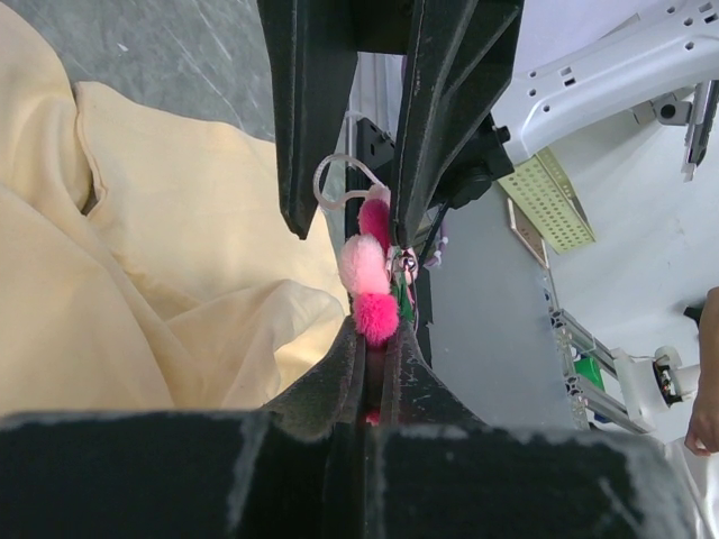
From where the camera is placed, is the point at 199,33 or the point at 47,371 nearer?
the point at 47,371

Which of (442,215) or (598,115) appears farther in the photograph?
(442,215)

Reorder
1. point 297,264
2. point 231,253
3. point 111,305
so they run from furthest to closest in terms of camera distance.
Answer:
1. point 297,264
2. point 231,253
3. point 111,305

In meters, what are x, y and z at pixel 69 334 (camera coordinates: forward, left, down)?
(0.232, 0.131, 0.030)

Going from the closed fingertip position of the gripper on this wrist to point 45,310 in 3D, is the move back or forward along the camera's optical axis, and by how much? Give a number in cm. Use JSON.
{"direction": "forward", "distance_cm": 8.2}

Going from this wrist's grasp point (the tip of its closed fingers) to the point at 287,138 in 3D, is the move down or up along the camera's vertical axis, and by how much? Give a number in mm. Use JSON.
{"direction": "up", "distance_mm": 52}

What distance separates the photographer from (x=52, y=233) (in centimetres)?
22.9

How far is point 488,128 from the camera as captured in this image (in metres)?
0.400

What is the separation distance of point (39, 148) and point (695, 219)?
5.516ft

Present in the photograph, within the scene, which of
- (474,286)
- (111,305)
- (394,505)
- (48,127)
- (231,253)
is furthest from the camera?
(474,286)

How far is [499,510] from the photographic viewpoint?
0.029m

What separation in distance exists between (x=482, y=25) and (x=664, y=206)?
150.7cm

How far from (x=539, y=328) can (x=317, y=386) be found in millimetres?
731

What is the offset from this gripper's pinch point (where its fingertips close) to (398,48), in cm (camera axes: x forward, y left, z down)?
(2.0, -0.6, -9.6)

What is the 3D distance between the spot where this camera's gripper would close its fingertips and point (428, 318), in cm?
35.9

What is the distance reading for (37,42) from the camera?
27.8cm

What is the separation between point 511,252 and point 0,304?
69.6 cm

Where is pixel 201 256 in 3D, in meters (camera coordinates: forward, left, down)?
(0.316, 0.099, -0.008)

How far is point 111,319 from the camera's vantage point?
0.735ft

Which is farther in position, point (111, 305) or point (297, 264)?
point (297, 264)

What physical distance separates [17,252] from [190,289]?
0.300 feet

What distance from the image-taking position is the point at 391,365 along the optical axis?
0.102 meters

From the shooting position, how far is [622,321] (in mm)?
2097

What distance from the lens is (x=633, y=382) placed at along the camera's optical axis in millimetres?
933

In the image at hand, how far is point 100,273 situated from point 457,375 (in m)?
0.367

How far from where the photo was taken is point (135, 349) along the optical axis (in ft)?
0.725

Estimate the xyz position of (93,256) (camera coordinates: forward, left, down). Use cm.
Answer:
(23.8, 12.3, -0.6)
